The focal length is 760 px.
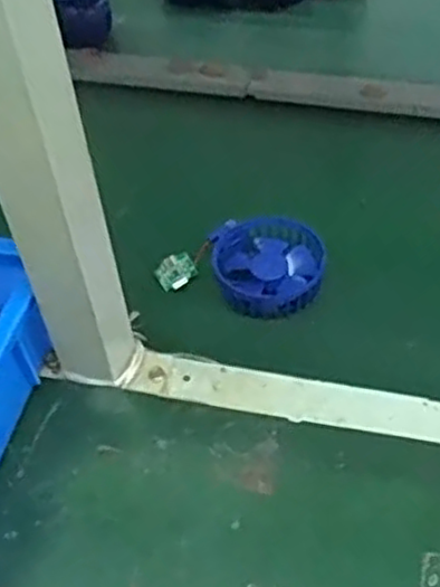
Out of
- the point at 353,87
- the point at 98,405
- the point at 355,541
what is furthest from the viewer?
the point at 353,87

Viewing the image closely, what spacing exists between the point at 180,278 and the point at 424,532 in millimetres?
291

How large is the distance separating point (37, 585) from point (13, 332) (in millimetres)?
158

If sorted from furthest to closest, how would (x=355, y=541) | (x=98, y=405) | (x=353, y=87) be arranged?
(x=353, y=87) → (x=98, y=405) → (x=355, y=541)

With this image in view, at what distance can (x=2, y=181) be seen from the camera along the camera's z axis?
43.5 cm

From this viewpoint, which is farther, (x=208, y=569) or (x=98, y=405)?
(x=98, y=405)

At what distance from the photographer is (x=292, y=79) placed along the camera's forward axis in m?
0.81

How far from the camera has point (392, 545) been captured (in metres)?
0.44

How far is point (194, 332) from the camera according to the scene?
2.058 ft

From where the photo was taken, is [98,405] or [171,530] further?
[98,405]

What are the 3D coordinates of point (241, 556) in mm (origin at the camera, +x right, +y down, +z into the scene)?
(13, 161, 446)

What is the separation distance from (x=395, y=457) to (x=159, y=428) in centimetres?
16.1

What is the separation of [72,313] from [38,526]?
5.36 inches

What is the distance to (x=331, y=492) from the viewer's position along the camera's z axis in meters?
0.47

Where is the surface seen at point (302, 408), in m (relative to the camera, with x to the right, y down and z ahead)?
(0.057, 0.081, 0.520)

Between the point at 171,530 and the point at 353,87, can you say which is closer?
the point at 171,530

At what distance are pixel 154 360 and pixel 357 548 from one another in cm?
20.3

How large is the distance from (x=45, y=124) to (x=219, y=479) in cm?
23.3

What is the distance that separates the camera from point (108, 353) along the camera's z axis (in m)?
0.52

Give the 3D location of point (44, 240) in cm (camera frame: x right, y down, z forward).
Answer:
(-10.0, -2.7, 45.4)

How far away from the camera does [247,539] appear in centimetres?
45.2

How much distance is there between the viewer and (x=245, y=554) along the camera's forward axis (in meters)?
0.45

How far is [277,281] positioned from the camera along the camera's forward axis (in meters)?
0.61
